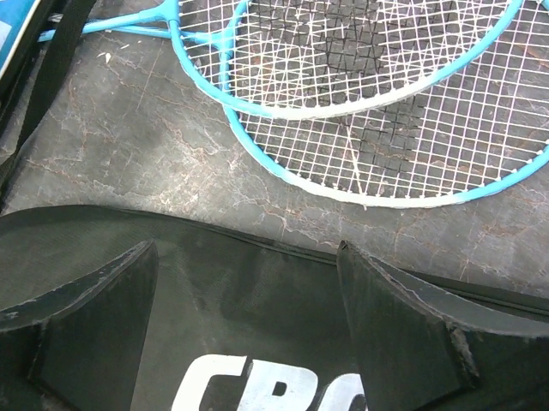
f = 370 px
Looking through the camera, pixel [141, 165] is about 29.0 cm away.
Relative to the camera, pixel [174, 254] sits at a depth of 24.6 cm.
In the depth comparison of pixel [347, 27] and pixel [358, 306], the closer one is pixel [358, 306].
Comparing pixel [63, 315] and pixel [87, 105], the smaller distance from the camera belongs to pixel [63, 315].
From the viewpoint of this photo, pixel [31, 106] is 29.3 cm away.
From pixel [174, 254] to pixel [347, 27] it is 20.3 cm.
